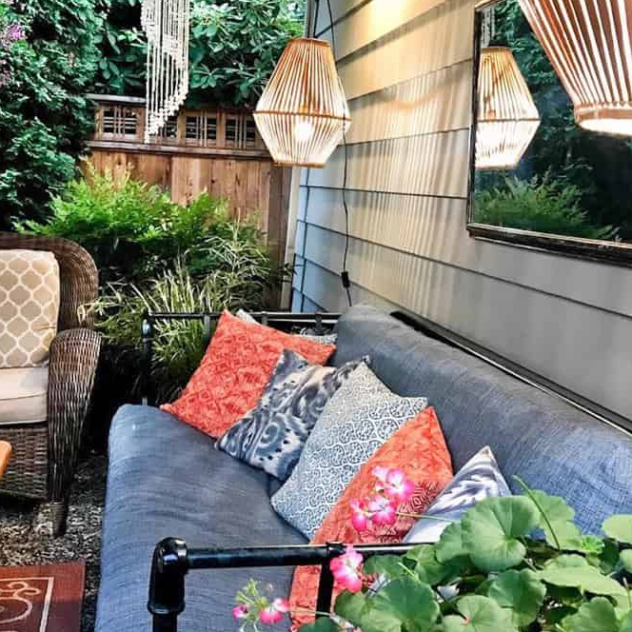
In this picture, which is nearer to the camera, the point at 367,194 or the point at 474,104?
the point at 474,104

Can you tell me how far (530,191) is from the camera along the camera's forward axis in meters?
1.93

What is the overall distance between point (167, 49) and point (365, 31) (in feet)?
3.07

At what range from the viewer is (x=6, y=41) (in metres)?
5.37

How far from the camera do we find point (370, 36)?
3.38 meters

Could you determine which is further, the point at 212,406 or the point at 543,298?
the point at 212,406

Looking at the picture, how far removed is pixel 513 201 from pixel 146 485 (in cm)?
108

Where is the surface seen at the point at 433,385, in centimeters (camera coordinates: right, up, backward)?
(26, -15, -192)

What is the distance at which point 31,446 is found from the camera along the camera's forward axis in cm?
293

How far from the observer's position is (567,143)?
178cm

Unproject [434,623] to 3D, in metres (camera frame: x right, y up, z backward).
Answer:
(0.11, -0.28, -0.81)

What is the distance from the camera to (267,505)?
206 cm

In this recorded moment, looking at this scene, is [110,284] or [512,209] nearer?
[512,209]

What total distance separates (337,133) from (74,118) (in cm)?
316

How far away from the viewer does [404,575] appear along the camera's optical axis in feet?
2.82

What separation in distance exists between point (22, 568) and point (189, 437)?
689mm

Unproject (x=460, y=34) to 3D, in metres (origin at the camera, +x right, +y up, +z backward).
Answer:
(0.40, 0.78, -2.40)

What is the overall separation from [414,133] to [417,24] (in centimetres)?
35

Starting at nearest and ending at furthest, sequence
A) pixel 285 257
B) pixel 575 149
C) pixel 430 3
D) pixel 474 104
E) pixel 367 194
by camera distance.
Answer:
pixel 575 149, pixel 474 104, pixel 430 3, pixel 367 194, pixel 285 257

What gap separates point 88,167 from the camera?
5629mm

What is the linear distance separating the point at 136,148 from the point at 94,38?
894 millimetres

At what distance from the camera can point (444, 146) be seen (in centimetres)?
253

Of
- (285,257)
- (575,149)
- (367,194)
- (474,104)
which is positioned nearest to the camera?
(575,149)
